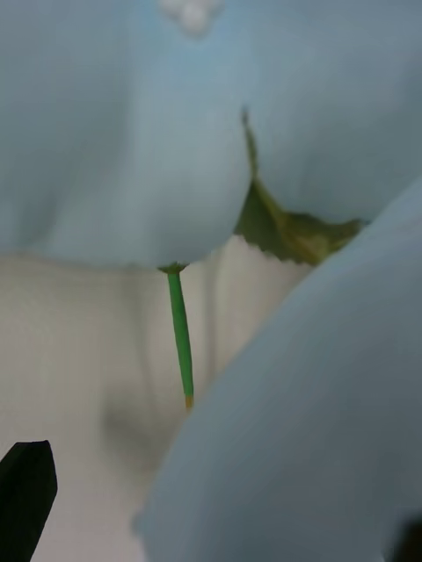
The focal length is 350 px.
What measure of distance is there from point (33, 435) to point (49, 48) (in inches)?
5.61

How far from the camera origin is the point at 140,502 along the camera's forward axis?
151 millimetres

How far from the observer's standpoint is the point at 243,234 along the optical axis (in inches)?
5.08

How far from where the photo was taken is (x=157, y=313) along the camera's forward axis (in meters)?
0.133

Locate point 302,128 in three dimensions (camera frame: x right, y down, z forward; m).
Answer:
(0.033, -0.053, 0.120)

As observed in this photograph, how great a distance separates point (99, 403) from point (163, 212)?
0.267 feet

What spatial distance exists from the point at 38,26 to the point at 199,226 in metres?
0.080

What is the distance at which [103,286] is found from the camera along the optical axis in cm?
13.0

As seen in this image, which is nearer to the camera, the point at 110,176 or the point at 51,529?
the point at 110,176

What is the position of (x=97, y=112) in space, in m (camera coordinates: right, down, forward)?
(-0.036, -0.054, 0.110)

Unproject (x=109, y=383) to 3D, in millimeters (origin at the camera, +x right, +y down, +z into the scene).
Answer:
(-40, 41, 138)

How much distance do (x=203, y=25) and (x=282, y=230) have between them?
2.83 inches

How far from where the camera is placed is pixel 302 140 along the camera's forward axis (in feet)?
0.398

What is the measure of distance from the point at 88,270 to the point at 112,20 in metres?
0.082

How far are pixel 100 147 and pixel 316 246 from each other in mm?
85

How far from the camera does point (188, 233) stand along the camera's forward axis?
126mm

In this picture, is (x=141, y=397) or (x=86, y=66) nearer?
(x=86, y=66)

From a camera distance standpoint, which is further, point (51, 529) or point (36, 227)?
point (51, 529)

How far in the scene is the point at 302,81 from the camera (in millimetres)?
113

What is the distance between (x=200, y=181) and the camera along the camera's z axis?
122 millimetres

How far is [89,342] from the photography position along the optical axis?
5.28 inches
